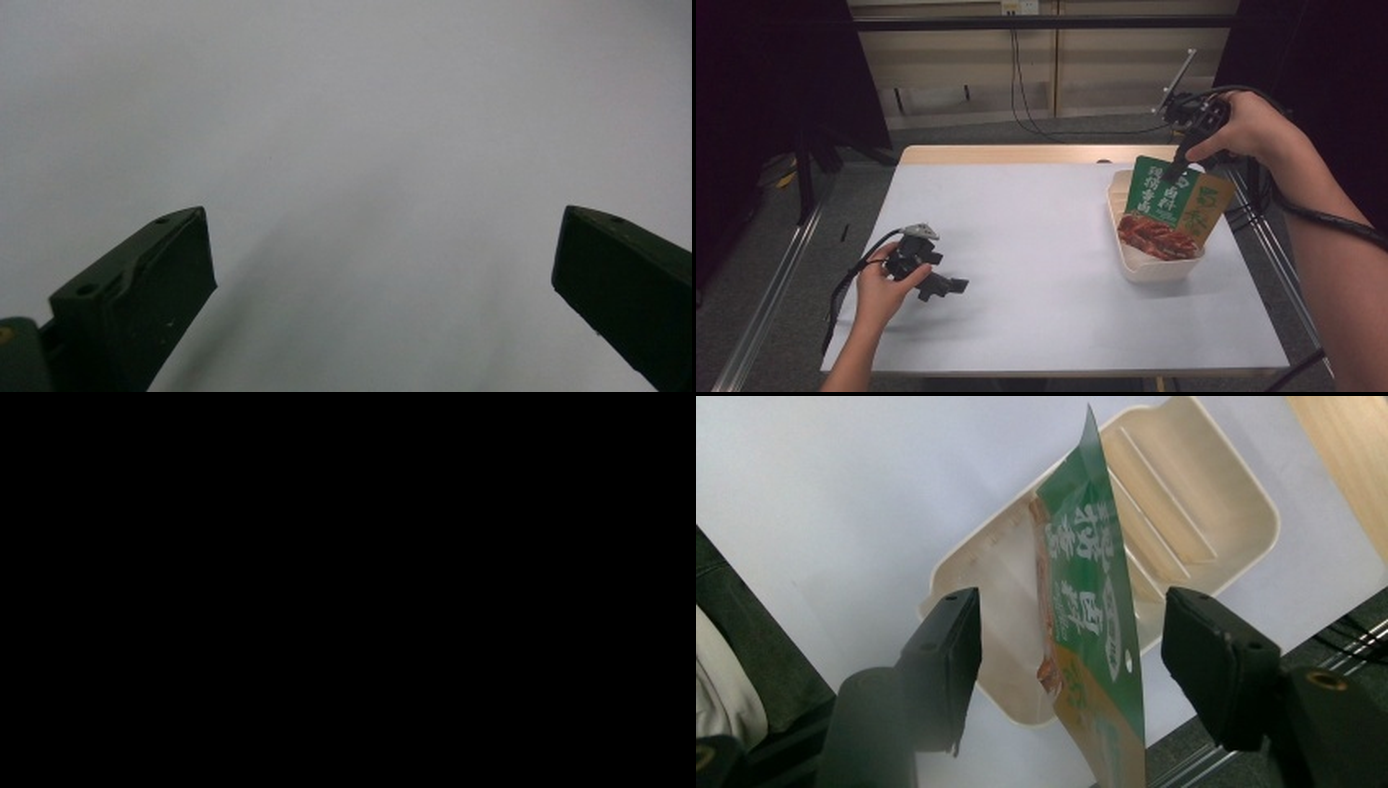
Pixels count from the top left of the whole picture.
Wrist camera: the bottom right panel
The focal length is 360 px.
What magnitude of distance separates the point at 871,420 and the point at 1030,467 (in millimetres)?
146

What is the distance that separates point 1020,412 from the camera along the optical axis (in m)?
0.31

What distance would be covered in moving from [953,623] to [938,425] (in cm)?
28.8

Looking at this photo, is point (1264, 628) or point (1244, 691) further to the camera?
point (1264, 628)

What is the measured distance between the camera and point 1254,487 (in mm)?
238

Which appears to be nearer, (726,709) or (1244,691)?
(1244,691)

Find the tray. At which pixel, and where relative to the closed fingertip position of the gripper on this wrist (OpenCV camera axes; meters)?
[1201, 487], offset (0.121, -0.092, 0.175)

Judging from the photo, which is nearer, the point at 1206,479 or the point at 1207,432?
the point at 1207,432

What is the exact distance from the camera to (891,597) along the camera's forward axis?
13.15 inches

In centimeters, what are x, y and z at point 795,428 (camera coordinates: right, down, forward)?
(-21.9, -14.5, 31.4)

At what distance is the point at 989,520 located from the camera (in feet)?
0.91

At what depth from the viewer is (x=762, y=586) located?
33.4 centimetres

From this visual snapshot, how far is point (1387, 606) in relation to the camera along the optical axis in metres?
1.08

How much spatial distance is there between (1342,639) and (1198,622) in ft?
4.53

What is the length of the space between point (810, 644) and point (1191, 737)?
1.08m

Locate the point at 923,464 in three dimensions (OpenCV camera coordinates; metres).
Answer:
(-0.106, -0.113, 0.318)

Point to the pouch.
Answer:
[1097, 633]

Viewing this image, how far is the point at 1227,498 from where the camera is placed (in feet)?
0.89

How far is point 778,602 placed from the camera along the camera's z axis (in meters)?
0.34
